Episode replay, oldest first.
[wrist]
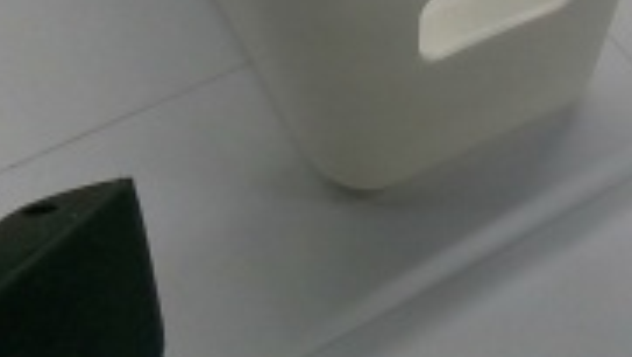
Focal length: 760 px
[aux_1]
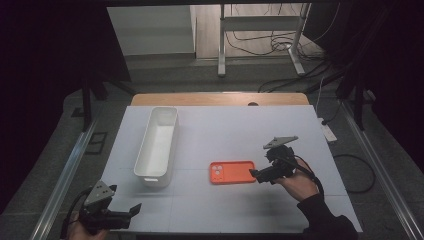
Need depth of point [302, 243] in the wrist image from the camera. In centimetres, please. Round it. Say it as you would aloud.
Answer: twenty-one centimetres
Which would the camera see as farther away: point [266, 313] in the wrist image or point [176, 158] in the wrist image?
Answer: point [176, 158] in the wrist image
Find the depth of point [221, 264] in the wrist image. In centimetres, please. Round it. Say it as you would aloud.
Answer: twenty-one centimetres
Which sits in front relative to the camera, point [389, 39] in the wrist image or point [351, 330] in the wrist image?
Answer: point [389, 39] in the wrist image
